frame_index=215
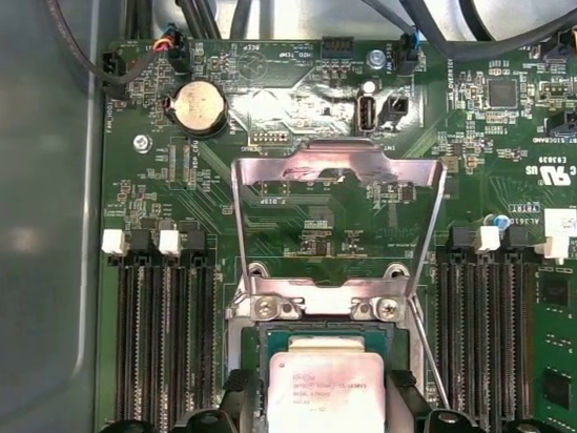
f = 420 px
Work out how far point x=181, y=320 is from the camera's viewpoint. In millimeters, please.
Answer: 161 mm
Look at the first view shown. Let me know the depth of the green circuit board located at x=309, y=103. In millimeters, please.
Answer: 170 mm
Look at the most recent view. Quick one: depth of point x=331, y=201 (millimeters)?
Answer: 166 mm
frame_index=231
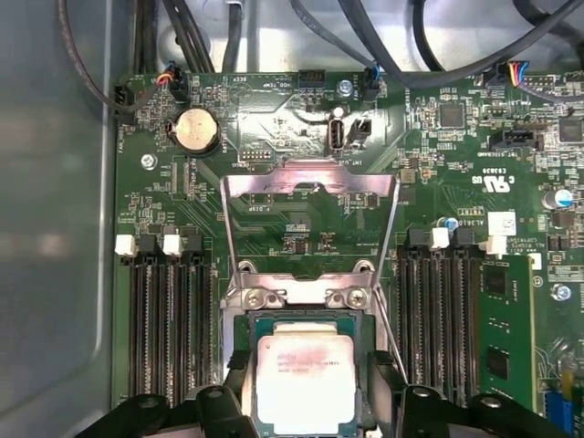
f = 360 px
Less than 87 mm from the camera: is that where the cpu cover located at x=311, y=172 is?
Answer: No
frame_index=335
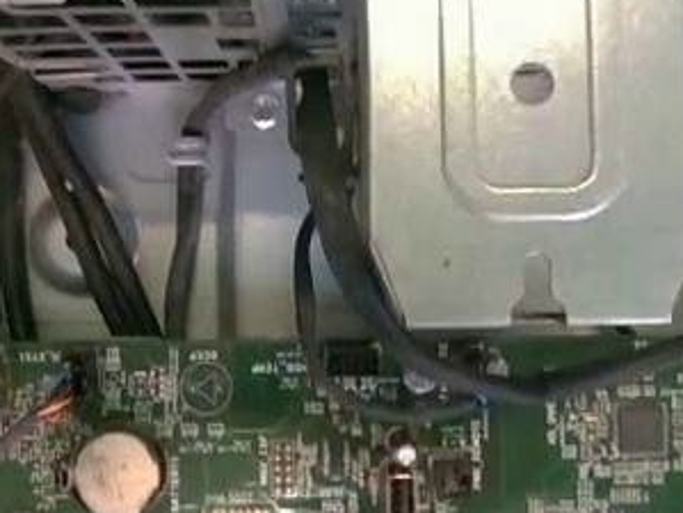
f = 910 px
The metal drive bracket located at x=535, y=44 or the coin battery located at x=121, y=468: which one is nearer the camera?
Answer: The metal drive bracket
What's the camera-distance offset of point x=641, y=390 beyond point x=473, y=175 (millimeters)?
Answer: 84 mm
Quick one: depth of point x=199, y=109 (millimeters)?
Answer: 220 mm
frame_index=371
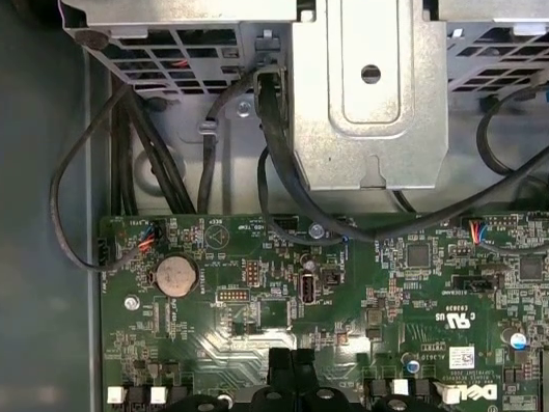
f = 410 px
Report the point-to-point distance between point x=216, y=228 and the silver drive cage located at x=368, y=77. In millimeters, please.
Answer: 112 mm
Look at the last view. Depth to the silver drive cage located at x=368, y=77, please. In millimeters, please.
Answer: 129 mm
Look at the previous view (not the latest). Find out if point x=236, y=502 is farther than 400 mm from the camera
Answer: No
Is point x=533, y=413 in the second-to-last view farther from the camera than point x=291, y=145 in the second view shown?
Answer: Yes
